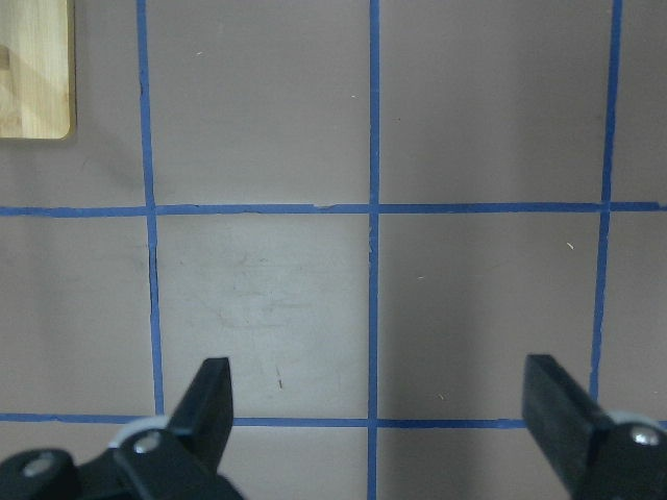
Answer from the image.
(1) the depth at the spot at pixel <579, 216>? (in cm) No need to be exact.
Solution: 51 centimeters
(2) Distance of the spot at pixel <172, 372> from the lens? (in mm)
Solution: 542 millimeters
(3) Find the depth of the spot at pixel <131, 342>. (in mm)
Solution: 540 millimeters
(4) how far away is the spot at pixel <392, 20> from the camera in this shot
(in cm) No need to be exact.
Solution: 49 centimeters
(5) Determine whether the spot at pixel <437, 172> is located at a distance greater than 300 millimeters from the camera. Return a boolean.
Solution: true
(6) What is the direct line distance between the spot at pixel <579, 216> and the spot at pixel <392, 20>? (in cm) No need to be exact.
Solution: 28 centimeters
